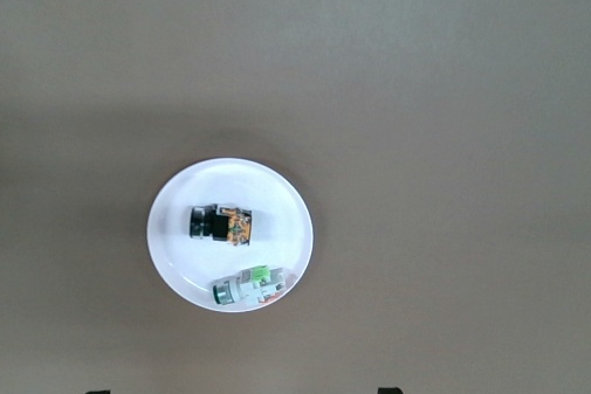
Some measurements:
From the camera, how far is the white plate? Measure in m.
Somewhere near 0.518 metres.
